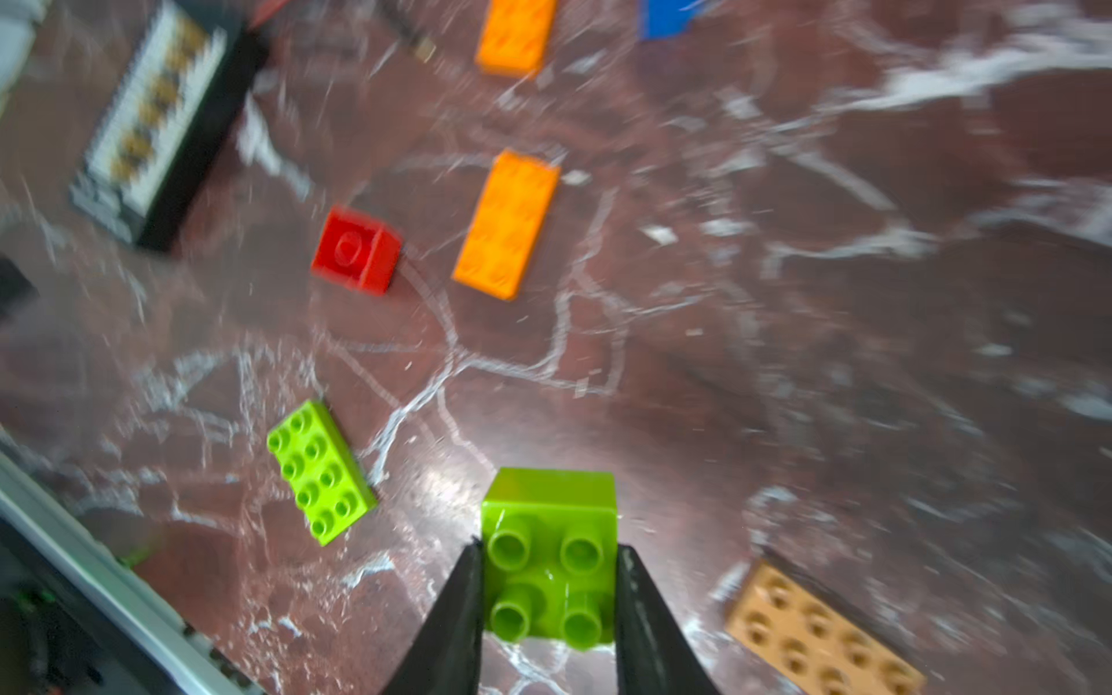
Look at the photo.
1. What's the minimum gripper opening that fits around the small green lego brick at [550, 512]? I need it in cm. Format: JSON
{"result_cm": 2.9}
